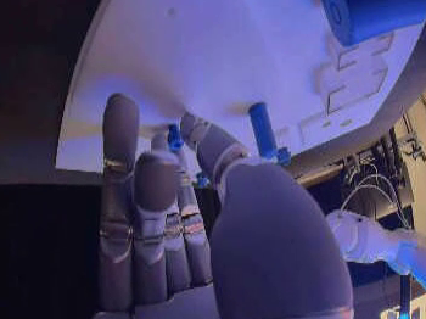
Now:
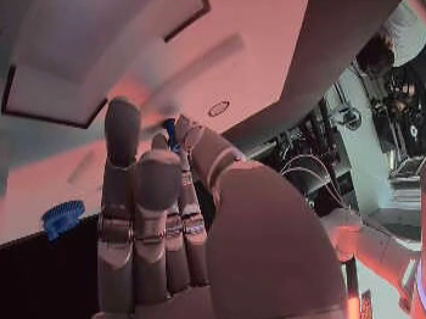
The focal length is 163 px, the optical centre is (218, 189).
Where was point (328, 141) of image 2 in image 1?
[396, 167]
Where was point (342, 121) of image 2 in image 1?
[408, 151]
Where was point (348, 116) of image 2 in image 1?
[414, 147]
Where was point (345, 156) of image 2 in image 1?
[409, 187]
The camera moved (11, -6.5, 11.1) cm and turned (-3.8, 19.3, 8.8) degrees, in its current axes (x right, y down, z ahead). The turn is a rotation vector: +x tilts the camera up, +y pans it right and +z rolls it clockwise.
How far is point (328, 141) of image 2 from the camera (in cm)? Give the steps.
In image 1: (396, 167)
Lens distortion: too large to triangulate
Depth ≈ 51.9 cm
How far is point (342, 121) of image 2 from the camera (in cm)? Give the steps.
In image 1: (408, 151)
Lens distortion: too large to triangulate
Depth ≈ 124.7 cm
